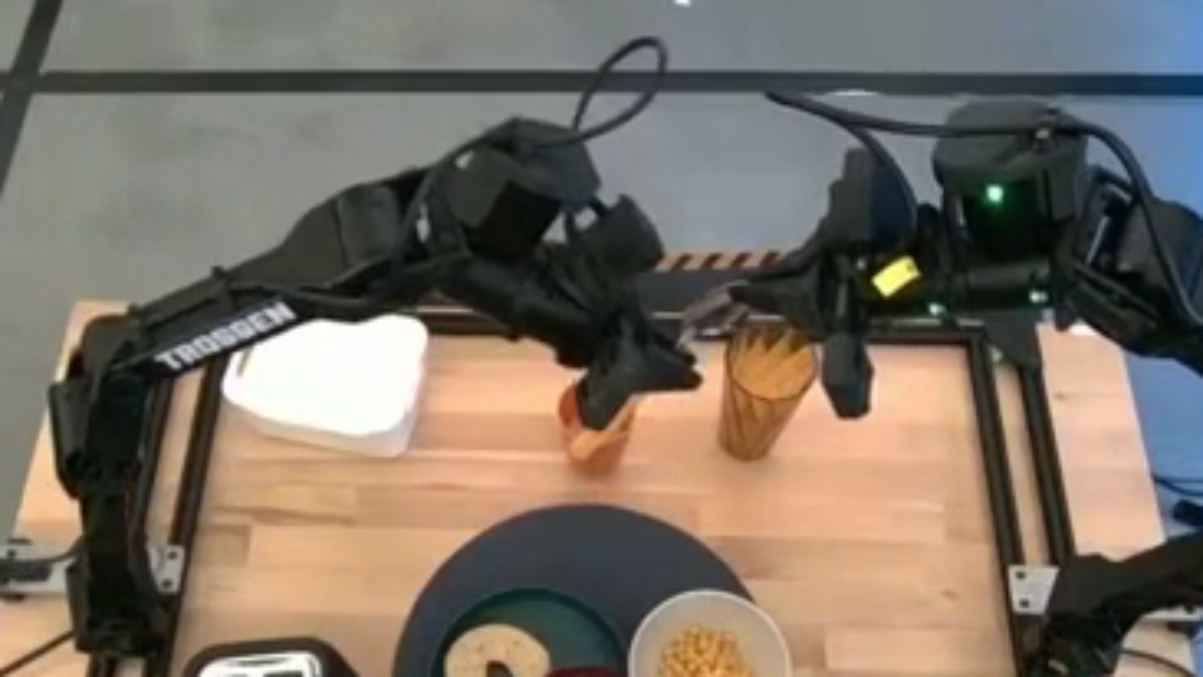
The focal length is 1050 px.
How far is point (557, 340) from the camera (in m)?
0.705
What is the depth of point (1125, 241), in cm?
58.3
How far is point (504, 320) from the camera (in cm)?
69.5
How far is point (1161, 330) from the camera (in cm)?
59.1
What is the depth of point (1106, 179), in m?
0.599
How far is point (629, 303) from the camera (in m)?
0.742
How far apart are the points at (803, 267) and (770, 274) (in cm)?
2.2
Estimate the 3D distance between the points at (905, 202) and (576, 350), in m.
0.227
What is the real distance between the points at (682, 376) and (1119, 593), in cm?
43.5
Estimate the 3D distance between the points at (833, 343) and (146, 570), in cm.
62.9
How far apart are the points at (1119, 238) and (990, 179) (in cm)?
9.3
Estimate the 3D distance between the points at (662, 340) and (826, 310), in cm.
13.5
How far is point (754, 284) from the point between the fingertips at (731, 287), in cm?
2.1
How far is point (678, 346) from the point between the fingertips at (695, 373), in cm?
2.2
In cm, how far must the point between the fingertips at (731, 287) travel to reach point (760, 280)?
2.5
